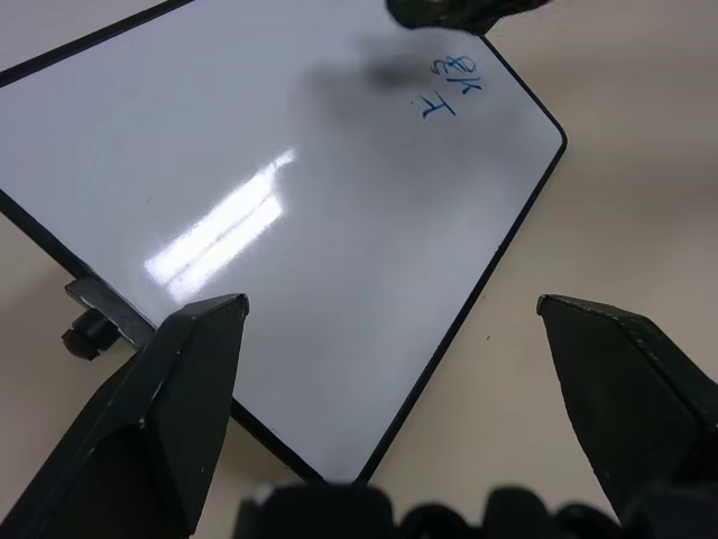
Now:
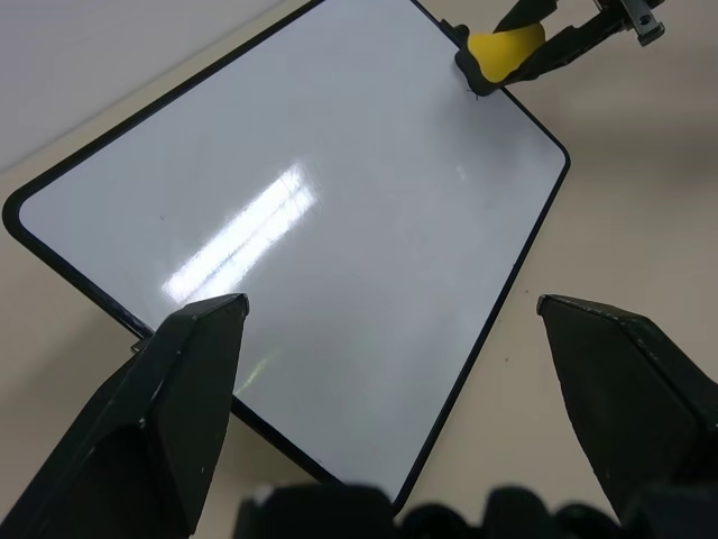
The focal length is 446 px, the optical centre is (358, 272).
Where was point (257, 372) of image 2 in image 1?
hidden
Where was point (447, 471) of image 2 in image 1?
[421, 455]
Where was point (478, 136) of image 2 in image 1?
[474, 107]
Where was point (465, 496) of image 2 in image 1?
[439, 483]
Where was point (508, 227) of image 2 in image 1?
[501, 204]
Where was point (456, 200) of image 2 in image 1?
[447, 170]
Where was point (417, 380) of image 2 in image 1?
[395, 354]
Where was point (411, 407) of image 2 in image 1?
[386, 382]
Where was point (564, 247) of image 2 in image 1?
[558, 229]
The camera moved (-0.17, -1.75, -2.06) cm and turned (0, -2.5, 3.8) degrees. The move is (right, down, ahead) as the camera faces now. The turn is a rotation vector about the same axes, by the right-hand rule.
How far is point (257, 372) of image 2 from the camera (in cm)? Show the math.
In image 1: hidden, so can't triangulate
Estimated depth ≈ 18.5 cm
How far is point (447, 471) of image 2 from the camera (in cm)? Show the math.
In image 1: (421, 455)
Lens distortion: small
With the camera's turn undone = (421, 455) rotated by (0, 2.5, -3.8) degrees = (453, 451)
Disparity in y = 451 − 471 = -20 px
Pixels from centre = 451 − 272 = 179 px
Depth = (focal length × move down − pixels from centre × move ahead) ÷ disparity = (446 × (-1.75) − 179 × (-2.06)) ÷ (-20) = (-780.5 − (-368.74)) ÷ (-20) = -411.76 ÷ (-20) = 20.6 cm
